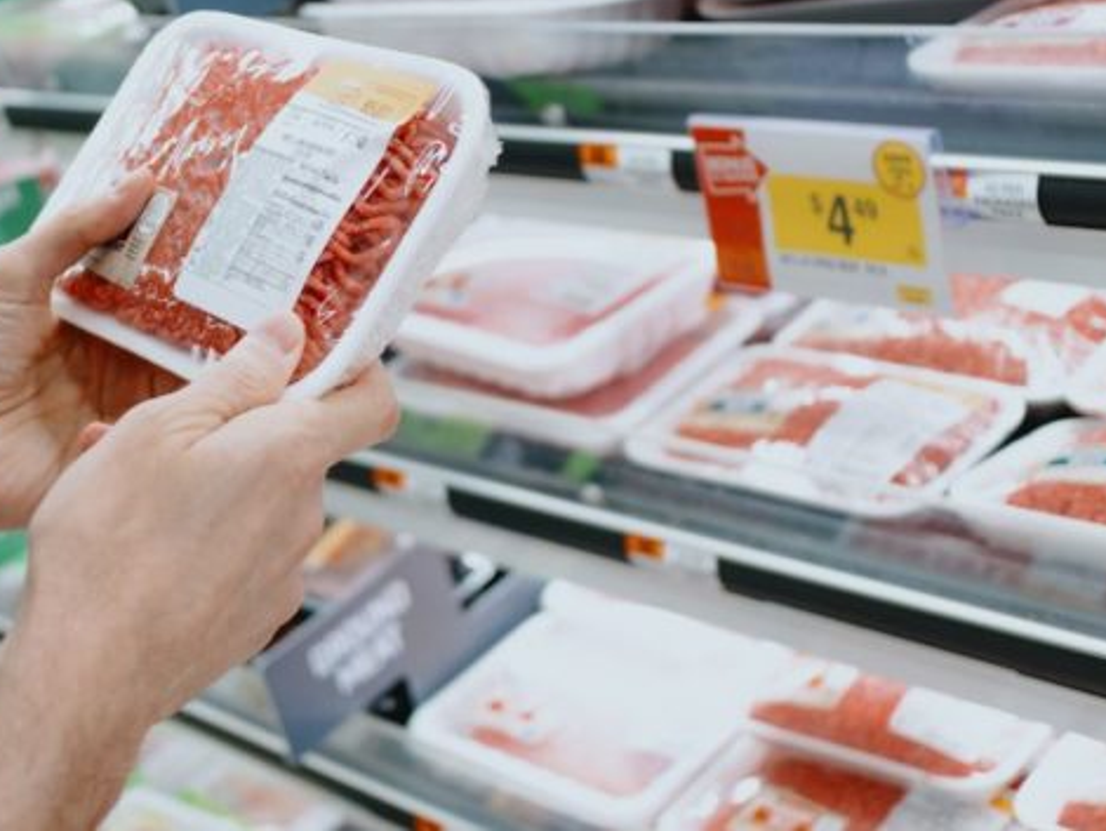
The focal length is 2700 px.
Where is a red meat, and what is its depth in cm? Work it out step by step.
Pixel: (205, 175)
Endpoints: (64, 278), (455, 142)
Size in pixels = √((455 − 64)² + (278 − 142)²) = 414 px
True size ≈ 15.1 cm
Distance = focal length × true size ÷ size in pixels = 2700 × 15.1 ÷ 414 = 98.5 cm
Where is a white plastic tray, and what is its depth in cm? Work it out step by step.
Pixel: (292, 52)
Endpoints: (76, 161), (481, 198)
Size in pixels = √((481 − 76)² + (198 − 161)²) = 407 px
True size ≈ 14.2 cm
Distance = focal length × true size ÷ size in pixels = 2700 × 14.2 ÷ 407 = 94.2 cm
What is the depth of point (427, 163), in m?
0.932
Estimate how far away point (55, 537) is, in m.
0.896
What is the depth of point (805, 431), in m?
1.190
